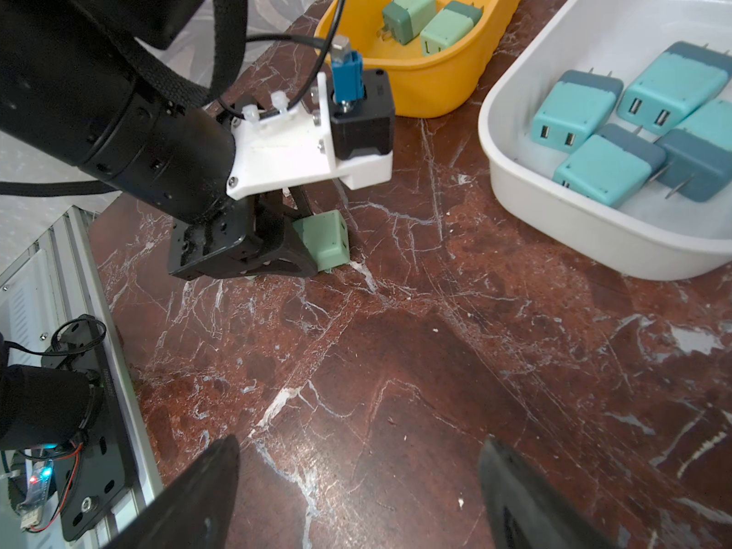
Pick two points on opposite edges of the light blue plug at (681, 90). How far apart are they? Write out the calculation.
Physical size ≈ 4.2 cm
Opposite edges: (653, 62), (698, 107)
Size in the image = √((698 − 653)² + (107 − 62)²) = 64 px
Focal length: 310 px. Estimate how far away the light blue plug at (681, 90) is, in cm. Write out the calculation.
Depth = focal length × physical size / size in the image = 310 × 4.2 / 64 = 20.3 cm
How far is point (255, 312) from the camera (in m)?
0.284
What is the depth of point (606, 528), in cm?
15.9
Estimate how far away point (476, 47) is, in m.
0.243
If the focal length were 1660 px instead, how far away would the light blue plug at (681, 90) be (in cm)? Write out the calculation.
Depth = focal length × physical size / size in the image = 1660 × 4.2 / 64 = 108.9 cm
